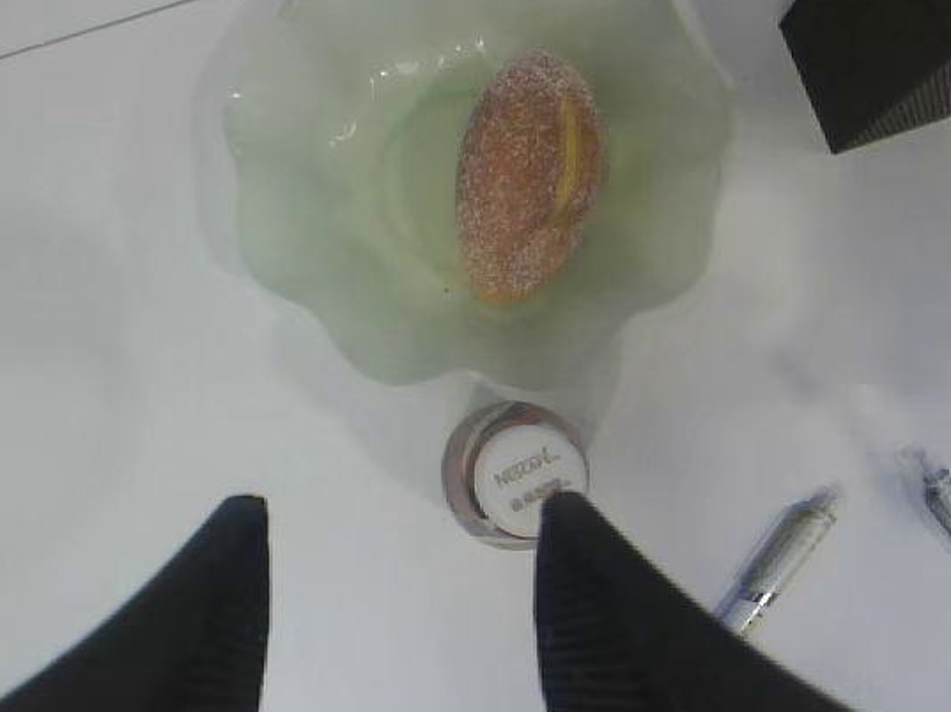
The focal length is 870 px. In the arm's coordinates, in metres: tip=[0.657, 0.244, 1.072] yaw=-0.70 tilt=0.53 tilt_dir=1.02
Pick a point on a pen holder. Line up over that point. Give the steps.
Pen holder: pixel (866, 29)
Spot straight below the gripper: (444, 493)
Offset right in the picture ≈ 0.173 m
Offset up in the picture ≈ 0.192 m
Picture right, in the arm's axes = (cos(yaw), sin(yaw)) = (cos(-0.70), sin(-0.70)) = (0.765, -0.644)
Picture up, in the arm's axes = (-sin(yaw), cos(yaw)) = (0.644, 0.765)
Move = offset right × picture right + offset up × picture up = 0.173 × (0.765, -0.644) + 0.192 × (0.644, 0.765) = (0.256, 0.035) m
Goal = tip + move = (0.657, 0.244) + (0.256, 0.035) = (0.913, 0.279) m
Distance to move = √(0.256² + 0.035²) = 0.258 m
Lined up before moving (within 0.02 m)? 0.258 ≥ 0.02, so no
